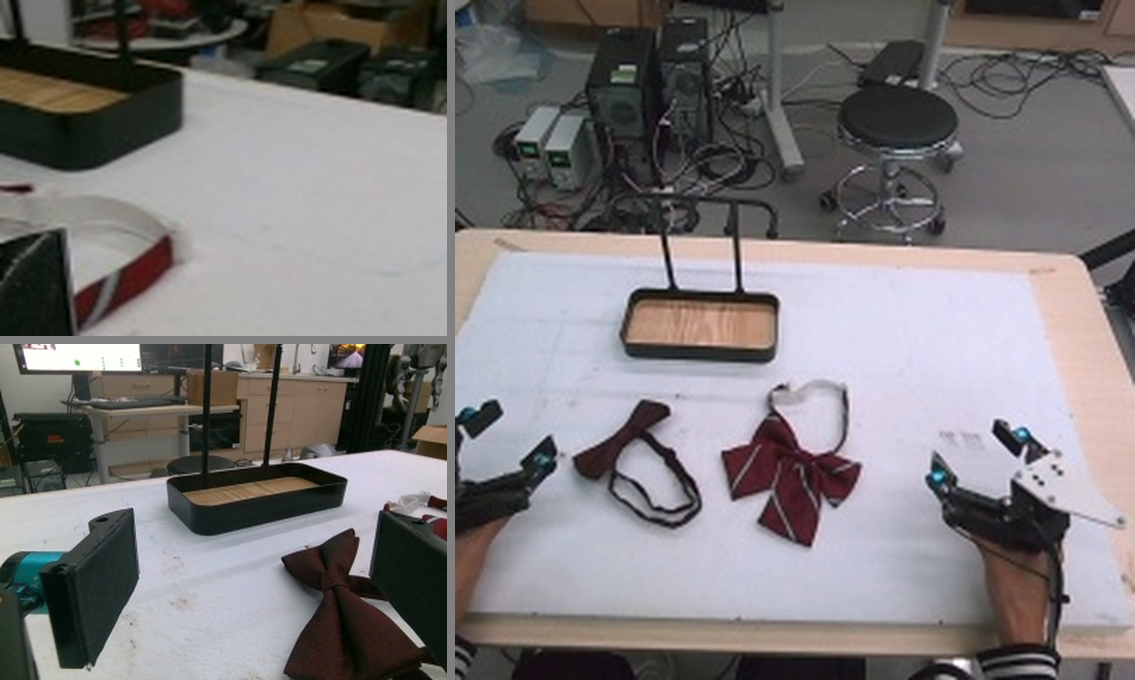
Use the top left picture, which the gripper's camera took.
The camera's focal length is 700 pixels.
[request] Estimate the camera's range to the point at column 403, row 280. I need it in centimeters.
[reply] The camera is 25.6 cm from the point at column 403, row 280.
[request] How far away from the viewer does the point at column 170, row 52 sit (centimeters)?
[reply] Depth: 260.4 cm.
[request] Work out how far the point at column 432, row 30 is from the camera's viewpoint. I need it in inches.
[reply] I'd estimate 112.4 in.
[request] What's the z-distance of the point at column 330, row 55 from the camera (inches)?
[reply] Roughly 71.4 in from the viewpoint.
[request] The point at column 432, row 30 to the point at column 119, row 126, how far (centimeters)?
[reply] Around 271.0 cm, point to point.
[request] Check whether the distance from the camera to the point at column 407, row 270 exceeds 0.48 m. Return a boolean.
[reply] false
